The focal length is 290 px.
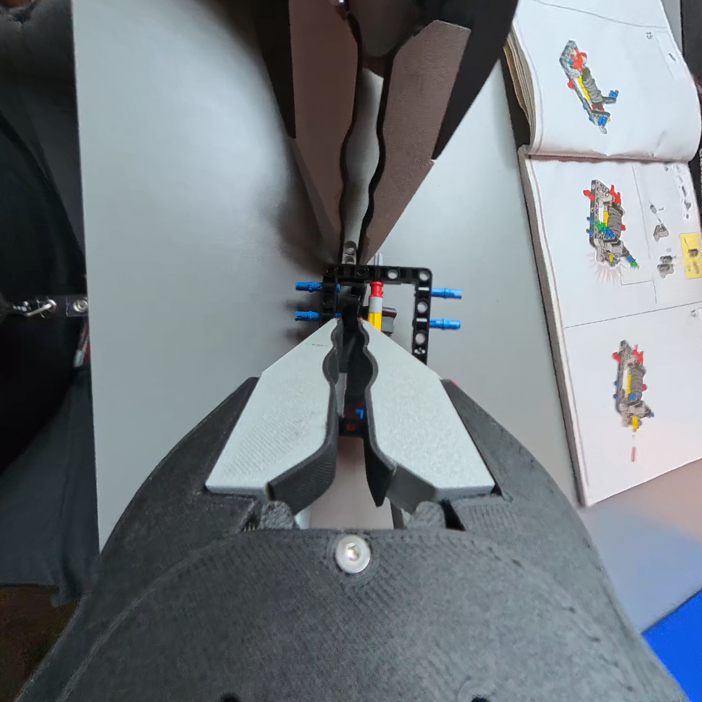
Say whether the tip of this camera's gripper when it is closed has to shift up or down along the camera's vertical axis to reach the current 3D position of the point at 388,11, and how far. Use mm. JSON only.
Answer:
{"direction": "up", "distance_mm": 119}

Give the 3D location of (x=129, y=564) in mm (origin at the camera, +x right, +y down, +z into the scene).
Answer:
(-39, 37, 52)

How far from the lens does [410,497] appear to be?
6.8cm

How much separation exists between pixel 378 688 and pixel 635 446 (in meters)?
0.30

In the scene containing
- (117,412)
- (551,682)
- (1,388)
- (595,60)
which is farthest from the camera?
(595,60)

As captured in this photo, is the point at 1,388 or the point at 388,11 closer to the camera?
the point at 388,11

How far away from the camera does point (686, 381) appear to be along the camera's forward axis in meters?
0.26

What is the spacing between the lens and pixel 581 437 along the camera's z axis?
8.67 inches

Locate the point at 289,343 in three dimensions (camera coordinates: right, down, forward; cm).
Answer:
(-3.5, -0.4, 16.9)

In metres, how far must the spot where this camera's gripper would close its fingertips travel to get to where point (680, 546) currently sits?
0.35

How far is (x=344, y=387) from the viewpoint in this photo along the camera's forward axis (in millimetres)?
150

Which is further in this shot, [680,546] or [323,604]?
[680,546]

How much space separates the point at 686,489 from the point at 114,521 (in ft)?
1.39

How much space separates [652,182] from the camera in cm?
25.5

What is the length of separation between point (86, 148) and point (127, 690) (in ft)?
0.68

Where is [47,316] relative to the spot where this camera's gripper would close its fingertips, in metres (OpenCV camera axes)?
(-0.170, -0.005, 0.012)

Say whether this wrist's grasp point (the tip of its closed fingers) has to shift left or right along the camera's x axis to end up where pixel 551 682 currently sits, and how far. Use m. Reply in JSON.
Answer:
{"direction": "right", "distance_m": 0.026}

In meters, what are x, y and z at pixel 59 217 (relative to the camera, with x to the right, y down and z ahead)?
(-0.211, -0.096, 0.212)

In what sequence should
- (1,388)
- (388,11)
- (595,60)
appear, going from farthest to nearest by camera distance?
1. (595,60)
2. (1,388)
3. (388,11)

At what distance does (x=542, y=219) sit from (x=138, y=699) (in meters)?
0.29

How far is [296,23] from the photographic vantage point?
4.10 inches

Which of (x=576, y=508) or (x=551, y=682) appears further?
(x=576, y=508)

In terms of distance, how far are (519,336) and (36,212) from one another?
1.111ft

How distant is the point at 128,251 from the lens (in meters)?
0.15

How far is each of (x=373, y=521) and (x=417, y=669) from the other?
151mm

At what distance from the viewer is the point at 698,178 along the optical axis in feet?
0.89

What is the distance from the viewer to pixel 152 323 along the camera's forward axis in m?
0.15
